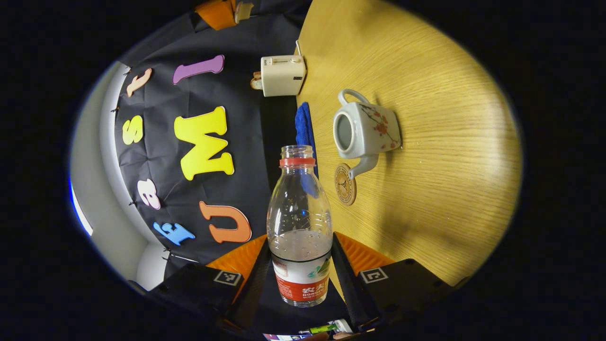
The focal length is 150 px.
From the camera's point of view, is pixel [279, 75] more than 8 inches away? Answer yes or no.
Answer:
yes
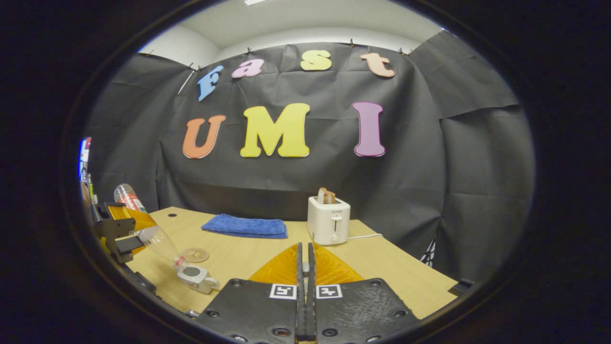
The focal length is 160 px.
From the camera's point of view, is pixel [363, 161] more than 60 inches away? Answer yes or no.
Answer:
no
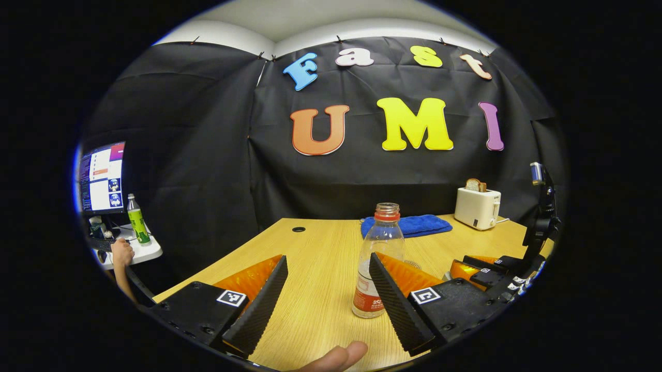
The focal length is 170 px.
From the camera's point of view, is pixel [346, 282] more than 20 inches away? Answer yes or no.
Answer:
no
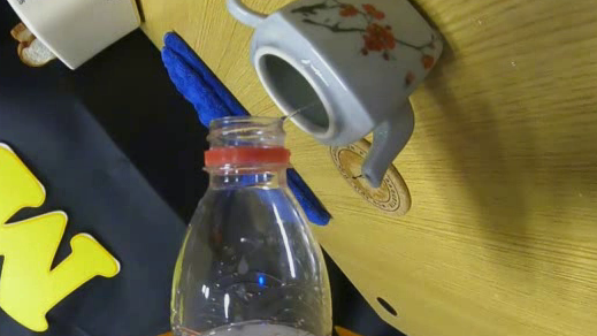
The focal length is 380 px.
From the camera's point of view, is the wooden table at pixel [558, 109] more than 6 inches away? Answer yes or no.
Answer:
no
